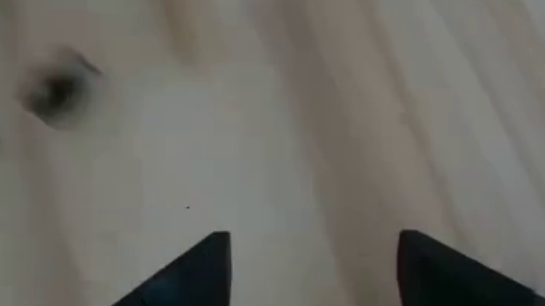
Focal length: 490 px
* **point <41, 149> depth from viewpoint:** 22 cm
* **point <164, 77> distance from lens:** 23 cm
* **point <518, 294> distance from point <488, 158>:** 14 cm
* **depth at point <518, 294>:** 7 cm
* **point <84, 233> camera depth:** 21 cm
* **front-most of point <488, 158>, point <42, 18>:** point <488, 158>
